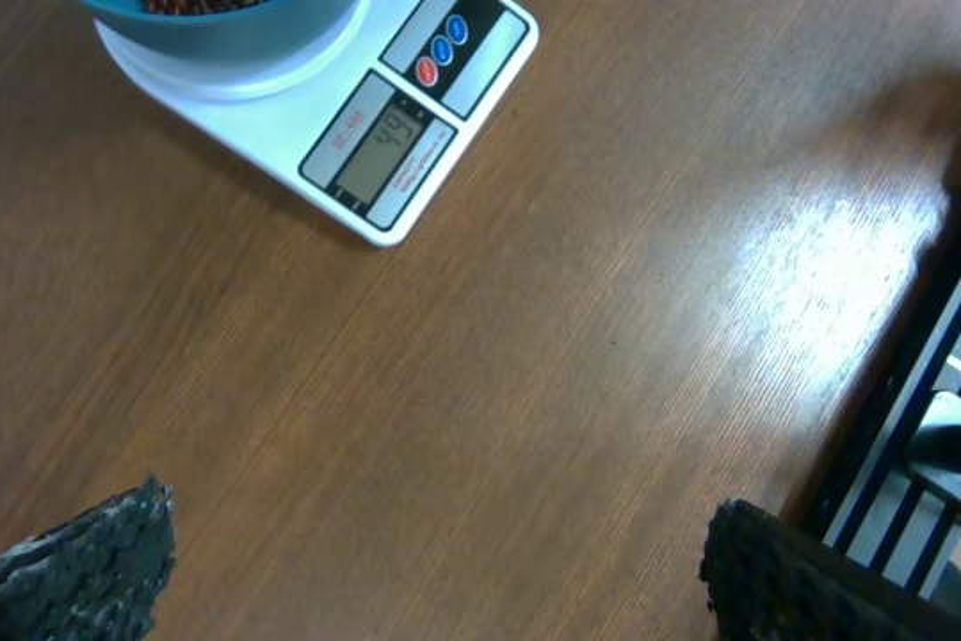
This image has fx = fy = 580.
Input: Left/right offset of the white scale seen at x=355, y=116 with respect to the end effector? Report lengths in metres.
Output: 0.048 metres to the left.
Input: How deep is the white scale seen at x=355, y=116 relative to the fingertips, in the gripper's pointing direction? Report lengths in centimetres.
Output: 24.2 centimetres.
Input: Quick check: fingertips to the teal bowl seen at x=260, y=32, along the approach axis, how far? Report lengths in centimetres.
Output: 19.7 centimetres.
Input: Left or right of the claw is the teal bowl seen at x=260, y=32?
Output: Left.
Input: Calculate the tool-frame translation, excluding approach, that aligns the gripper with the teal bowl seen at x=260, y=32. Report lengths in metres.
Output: 0.078 metres to the left; 0.075 metres up.
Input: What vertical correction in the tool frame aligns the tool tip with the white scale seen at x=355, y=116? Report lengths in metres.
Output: 0.036 metres up.
